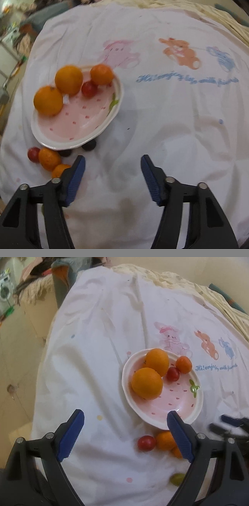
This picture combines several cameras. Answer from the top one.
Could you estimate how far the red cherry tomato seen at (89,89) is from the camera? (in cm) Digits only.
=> 20.8
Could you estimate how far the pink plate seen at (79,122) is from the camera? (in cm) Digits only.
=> 20.5
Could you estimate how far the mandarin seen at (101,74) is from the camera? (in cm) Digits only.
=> 19.1
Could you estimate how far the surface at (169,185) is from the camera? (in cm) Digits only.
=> 7.2
